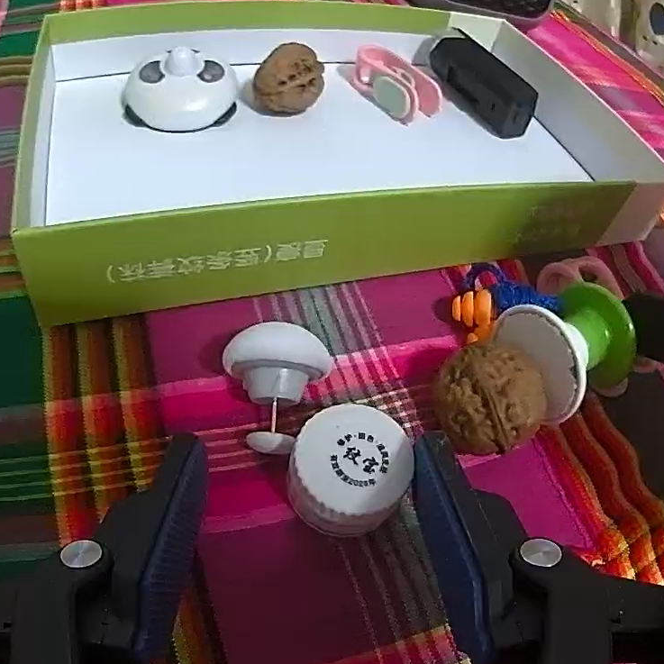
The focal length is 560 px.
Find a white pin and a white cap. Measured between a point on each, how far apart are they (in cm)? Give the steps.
White pin: at (277, 365), depth ~ 12.7 cm
White cap: at (351, 468), depth ~ 11.4 cm
Gap in the image plane ~ 2.6 cm
Depth gap = 12.7 - 11.4 = 1.3 cm
Distance = sqrt(gap in the image plane**2 + depth gap**2) = sqrt(2.6**2 + 1.3**2) = 2.9 cm
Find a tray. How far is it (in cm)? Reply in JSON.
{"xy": [309, 252], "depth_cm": 15.1}
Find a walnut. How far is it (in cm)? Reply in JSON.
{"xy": [489, 401], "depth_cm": 12.6}
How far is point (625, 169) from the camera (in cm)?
21.6
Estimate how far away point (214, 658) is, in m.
0.10
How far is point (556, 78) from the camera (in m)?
0.24
